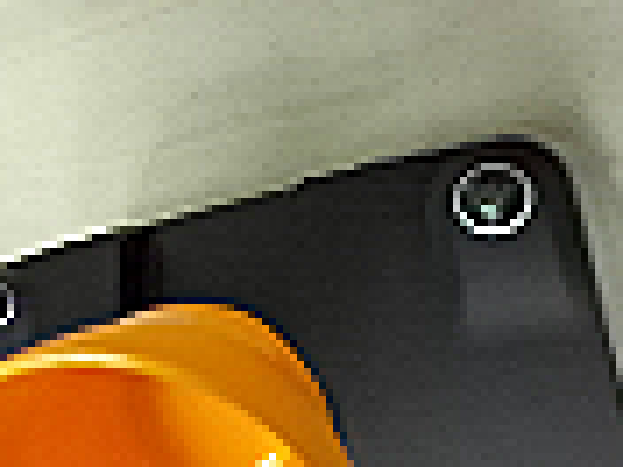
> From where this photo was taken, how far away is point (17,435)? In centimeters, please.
approx. 14.0 centimeters
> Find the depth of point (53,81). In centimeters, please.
approx. 109.8 centimeters
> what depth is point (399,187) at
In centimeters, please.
approx. 52.6 centimeters
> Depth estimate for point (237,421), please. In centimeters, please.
approx. 15.9 centimeters
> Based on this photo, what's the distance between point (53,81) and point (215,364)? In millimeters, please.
approx. 1103 millimeters
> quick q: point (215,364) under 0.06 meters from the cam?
no
